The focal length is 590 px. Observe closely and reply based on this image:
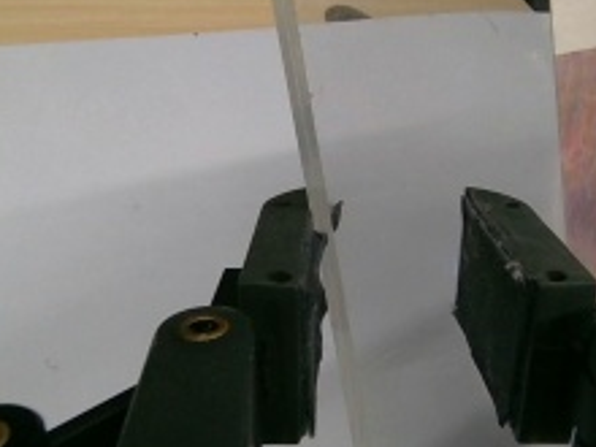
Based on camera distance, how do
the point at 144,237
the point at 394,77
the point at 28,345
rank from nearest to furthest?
the point at 394,77
the point at 28,345
the point at 144,237

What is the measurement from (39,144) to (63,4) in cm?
12.8

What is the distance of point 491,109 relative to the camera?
0.13 meters

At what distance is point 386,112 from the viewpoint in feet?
0.35

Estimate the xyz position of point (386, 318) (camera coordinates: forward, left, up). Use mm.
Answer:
(112, -17, -18)

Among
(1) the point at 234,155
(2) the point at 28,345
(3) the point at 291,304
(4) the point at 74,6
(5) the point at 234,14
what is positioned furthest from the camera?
(5) the point at 234,14

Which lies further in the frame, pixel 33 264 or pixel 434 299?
pixel 33 264

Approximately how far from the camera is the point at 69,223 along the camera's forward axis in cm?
26.8

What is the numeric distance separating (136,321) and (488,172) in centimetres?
17.5

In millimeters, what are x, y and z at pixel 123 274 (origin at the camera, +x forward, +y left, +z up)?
(263, 75, -23)

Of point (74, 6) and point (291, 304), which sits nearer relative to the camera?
point (291, 304)

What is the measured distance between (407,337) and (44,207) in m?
0.20

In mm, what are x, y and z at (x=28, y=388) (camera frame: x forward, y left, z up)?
(225, 99, -61)

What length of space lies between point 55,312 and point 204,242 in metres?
0.07

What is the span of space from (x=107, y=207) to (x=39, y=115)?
5.9cm

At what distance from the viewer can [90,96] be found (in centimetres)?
31.0

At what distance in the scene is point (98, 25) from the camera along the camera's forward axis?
369 mm

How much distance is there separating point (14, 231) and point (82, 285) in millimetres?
37

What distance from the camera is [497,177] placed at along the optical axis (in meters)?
0.13

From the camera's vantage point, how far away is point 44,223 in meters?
0.26

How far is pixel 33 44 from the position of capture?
316 mm

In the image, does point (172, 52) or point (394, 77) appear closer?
point (394, 77)

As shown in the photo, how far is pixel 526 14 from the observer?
13.0 cm
